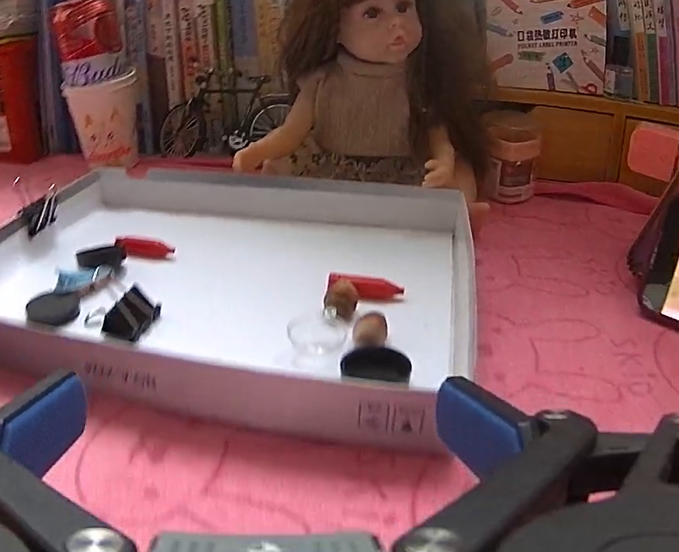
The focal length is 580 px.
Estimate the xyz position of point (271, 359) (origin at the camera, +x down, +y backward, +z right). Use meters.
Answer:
(0.043, -0.294, -0.034)

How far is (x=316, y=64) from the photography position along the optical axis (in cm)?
46.1

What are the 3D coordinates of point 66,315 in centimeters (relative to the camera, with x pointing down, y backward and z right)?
(2.4, -30.7, -15.6)

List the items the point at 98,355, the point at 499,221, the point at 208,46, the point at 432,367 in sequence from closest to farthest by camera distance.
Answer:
1. the point at 98,355
2. the point at 432,367
3. the point at 499,221
4. the point at 208,46

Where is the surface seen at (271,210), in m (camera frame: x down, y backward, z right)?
(-0.051, -0.444, -0.052)

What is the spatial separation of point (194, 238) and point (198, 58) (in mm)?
268

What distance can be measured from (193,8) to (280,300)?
38.3cm

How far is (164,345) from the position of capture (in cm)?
29.8

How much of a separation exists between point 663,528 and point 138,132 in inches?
25.24

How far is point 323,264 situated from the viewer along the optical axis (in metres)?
0.384

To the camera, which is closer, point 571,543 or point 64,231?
point 571,543

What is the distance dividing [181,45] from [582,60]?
0.414 m

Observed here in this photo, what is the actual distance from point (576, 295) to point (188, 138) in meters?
0.419

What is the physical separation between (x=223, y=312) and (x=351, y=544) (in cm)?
28.0

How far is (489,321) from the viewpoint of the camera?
1.092ft

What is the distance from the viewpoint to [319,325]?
319mm

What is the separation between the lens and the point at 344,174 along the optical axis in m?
0.492

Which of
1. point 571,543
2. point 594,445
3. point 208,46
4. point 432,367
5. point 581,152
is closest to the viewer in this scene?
point 571,543

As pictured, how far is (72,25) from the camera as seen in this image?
1.555ft

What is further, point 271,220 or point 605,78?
point 605,78

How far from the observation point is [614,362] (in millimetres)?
293

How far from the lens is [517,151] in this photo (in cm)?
47.0

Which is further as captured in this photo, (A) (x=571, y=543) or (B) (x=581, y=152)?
(B) (x=581, y=152)
